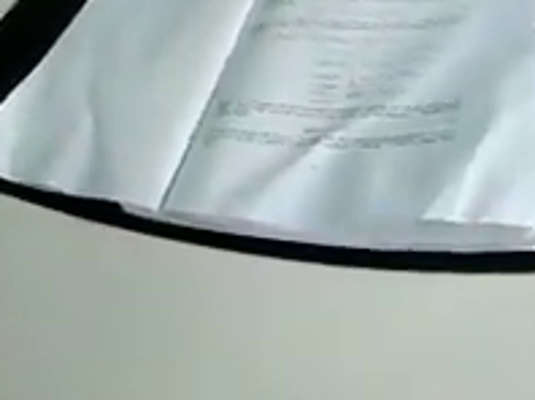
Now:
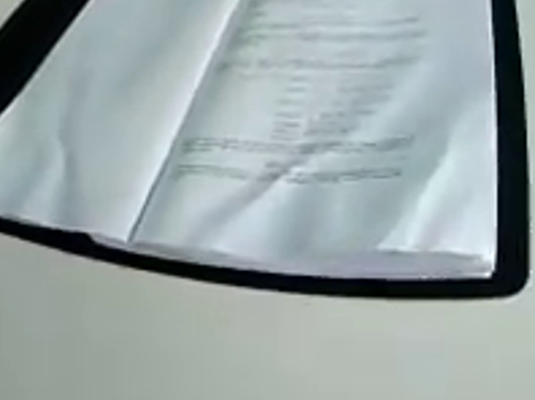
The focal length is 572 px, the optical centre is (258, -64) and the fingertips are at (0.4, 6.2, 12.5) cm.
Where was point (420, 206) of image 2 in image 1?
[468, 174]
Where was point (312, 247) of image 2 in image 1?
[354, 216]
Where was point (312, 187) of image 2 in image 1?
[353, 153]
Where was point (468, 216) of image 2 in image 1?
[518, 184]
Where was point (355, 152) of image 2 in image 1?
[399, 116]
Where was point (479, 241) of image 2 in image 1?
[529, 212]
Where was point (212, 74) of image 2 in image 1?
[246, 35]
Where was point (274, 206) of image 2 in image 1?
[313, 173]
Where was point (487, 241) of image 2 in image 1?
out of view
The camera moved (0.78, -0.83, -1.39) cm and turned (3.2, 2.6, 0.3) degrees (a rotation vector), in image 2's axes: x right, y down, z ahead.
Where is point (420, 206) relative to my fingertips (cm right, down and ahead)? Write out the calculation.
In image 1: (468, 174)
Lens distortion: too large to triangulate
Depth: about 22.8 cm
Right of the camera: about 7.2 cm
Down from the camera: about 12.1 cm
Offset = (right, down, depth) - fingertips = (7.2, 12.1, 22.8) - (0.4, 6.2, 12.5) = (6.8, 5.9, 10.3) cm
Between the fingers? no
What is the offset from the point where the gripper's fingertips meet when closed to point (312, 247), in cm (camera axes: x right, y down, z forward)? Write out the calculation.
In image 1: (354, 216)
Lens distortion: too large to triangulate
Depth: about 23.2 cm
Right of the camera: about 2.4 cm
Down from the camera: about 14.2 cm
Offset = (right, down, depth) - fingertips = (2.4, 14.2, 23.2) - (0.4, 6.2, 12.5) = (2.0, 8.0, 10.7) cm
Between the fingers? no
